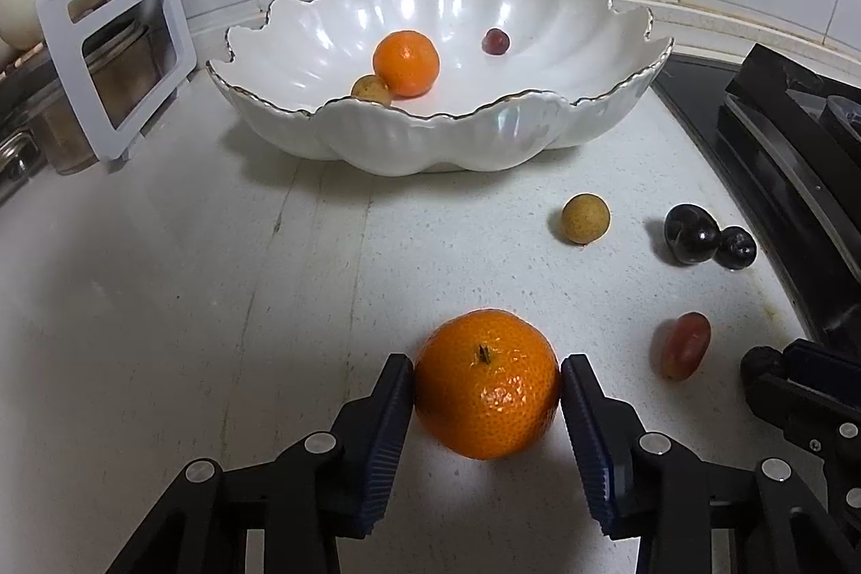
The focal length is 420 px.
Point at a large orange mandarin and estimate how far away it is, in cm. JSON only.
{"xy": [486, 393], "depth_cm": 10.9}
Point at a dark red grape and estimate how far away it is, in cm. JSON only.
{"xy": [496, 41], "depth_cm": 30.6}
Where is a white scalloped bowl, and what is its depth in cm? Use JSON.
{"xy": [437, 135], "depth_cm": 15.5}
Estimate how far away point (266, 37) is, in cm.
23.9
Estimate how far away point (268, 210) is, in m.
0.21
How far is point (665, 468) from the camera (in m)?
0.07
